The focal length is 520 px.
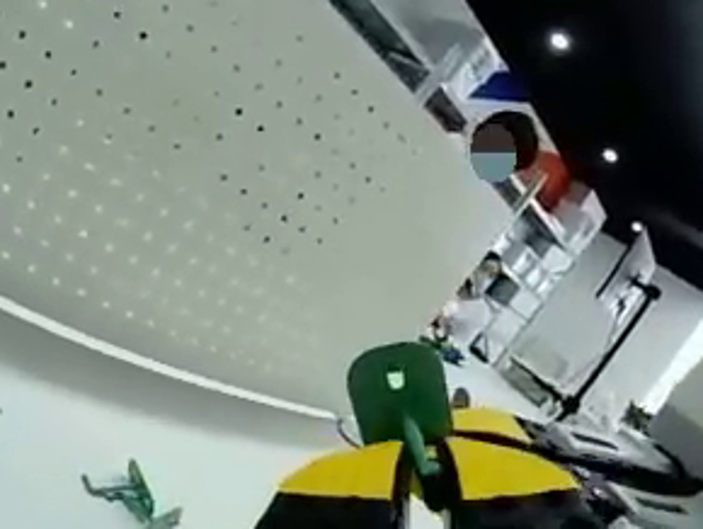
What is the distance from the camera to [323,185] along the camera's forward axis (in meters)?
0.480

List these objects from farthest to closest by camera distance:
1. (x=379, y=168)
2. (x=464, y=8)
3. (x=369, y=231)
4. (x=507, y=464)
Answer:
(x=464, y=8) > (x=369, y=231) > (x=379, y=168) > (x=507, y=464)

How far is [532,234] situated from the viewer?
482.5 cm

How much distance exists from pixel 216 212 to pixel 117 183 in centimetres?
9.4

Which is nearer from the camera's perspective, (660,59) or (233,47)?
(233,47)

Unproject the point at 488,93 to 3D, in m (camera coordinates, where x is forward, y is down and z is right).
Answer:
(3.913, -1.390, 1.108)

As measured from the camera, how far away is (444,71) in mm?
2696

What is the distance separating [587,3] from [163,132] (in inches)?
135.30

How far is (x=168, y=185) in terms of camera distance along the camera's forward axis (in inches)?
15.77

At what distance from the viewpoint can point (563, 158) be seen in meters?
4.849

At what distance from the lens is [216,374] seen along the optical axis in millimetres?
536

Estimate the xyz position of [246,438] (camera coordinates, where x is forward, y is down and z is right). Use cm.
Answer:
(50.2, 17.9, -11.1)

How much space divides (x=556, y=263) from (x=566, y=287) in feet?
1.503

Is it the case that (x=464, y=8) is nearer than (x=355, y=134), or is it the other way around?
(x=355, y=134)

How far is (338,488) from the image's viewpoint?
0.094 metres

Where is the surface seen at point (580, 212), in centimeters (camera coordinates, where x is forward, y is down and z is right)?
(484.1, -49.9, 232.8)

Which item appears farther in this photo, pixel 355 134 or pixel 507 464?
pixel 355 134

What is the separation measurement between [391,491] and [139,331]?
41.9 centimetres

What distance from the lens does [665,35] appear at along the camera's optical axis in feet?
8.467

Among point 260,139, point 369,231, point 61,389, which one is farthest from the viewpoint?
point 369,231

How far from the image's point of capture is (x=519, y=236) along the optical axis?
4773 millimetres

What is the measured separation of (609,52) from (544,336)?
2.960 meters

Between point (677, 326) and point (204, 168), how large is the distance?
232.34 inches
